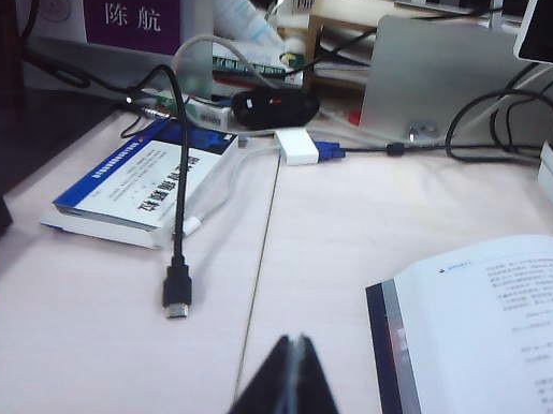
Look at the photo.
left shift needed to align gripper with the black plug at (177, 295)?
Yes
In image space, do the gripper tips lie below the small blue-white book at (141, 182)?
Yes
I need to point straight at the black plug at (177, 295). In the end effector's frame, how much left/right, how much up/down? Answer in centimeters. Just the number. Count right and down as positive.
[-11.0, 17.6]
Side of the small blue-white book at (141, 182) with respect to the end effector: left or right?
left
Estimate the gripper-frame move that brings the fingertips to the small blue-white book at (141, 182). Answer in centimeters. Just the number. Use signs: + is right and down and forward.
[-17.4, 15.3, 30.7]
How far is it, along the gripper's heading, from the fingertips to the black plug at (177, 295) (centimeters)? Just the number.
19.2
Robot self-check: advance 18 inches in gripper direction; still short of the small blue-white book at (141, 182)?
No
